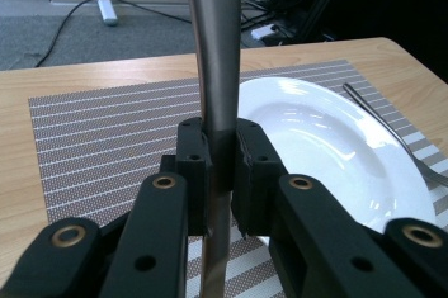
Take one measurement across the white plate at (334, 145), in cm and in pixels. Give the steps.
Actual span ≈ 20.4 cm
Edges: (245, 83), (434, 219)
Apparent span = sqrt((434 - 245)^2 + (219 - 83)^2) = 233 px
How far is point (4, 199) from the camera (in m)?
0.196
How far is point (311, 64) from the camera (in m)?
0.404
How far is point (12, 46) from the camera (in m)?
1.152
